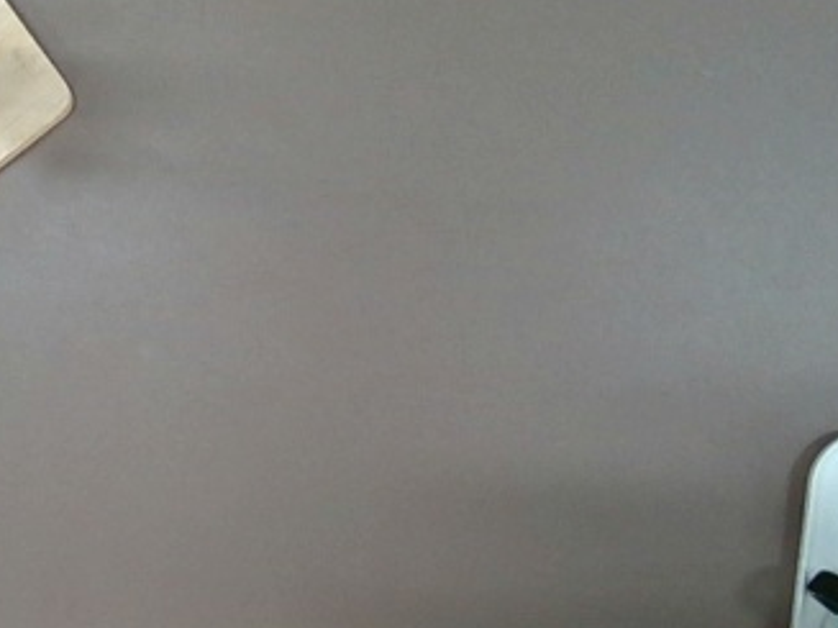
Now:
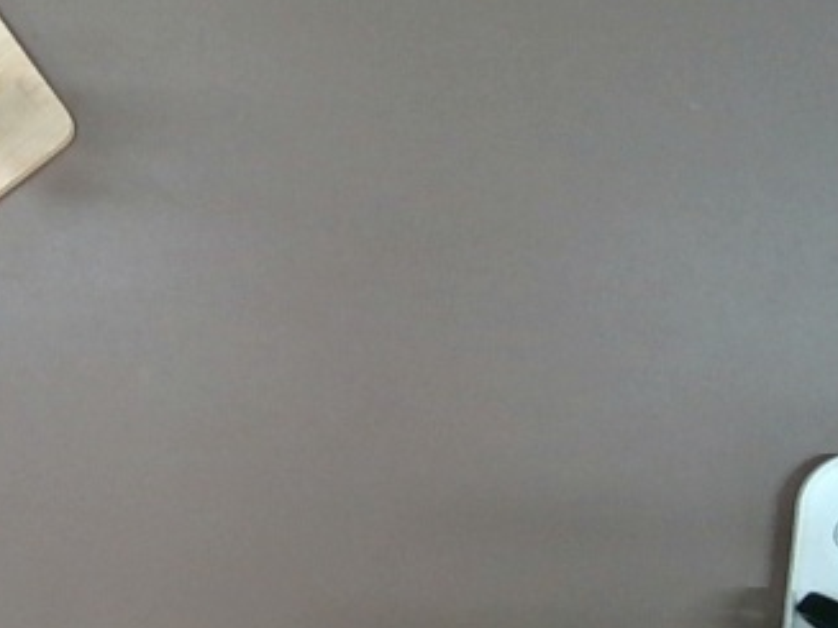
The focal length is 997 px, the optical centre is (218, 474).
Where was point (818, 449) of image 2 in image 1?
[832, 426]
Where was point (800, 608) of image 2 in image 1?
[811, 587]
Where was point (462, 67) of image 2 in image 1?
[469, 35]
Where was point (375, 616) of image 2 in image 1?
[379, 596]
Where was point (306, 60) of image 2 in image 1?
[309, 28]
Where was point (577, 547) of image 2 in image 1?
[585, 525]
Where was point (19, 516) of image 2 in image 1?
[19, 495]
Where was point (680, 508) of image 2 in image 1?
[689, 486]
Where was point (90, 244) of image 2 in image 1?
[90, 219]
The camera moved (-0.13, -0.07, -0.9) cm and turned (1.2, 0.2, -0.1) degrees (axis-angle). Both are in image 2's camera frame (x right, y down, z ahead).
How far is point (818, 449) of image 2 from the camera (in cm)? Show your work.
Same point in image 1: (832, 426)
Lens distortion: small
Corrected for the turn = (832, 426) rotated by (-1.2, -0.2, 0.1) degrees = (827, 448)
Parallax in x = 827 − 818 = 9 px, too small to triangulate
Estimated depth ≈ 61.6 cm
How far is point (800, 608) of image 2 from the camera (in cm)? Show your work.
Same point in image 1: (811, 587)
Lens distortion: small
Corrected for the turn = (811, 587) rotated by (-1.2, -0.2, 0.1) degrees = (808, 609)
Parallax in x = 808 − 800 = 8 px, too small to triangulate
Estimated depth ≈ 59.9 cm
